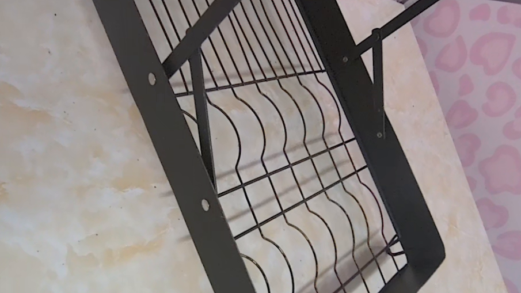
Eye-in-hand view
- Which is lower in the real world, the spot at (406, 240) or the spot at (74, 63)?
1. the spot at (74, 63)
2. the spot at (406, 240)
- 1
